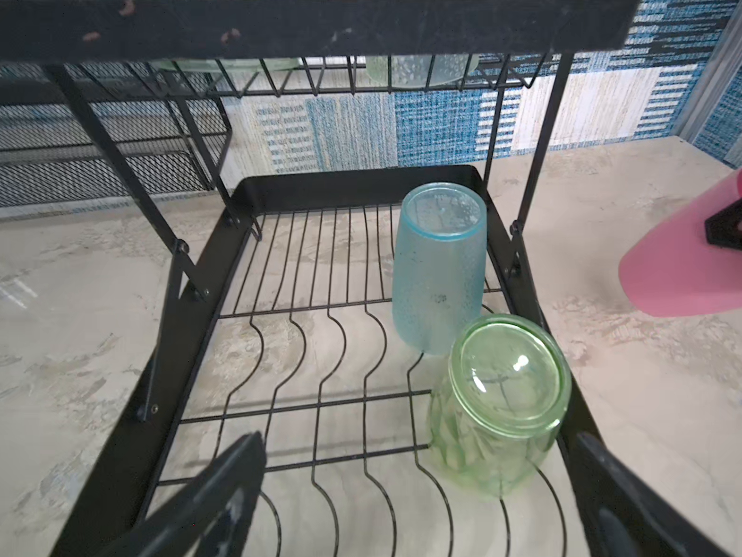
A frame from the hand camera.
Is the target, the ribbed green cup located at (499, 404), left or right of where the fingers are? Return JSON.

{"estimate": "right"}

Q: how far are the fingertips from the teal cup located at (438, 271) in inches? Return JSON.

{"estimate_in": 5.0}

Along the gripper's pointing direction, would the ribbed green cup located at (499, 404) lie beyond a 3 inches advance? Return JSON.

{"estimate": false}

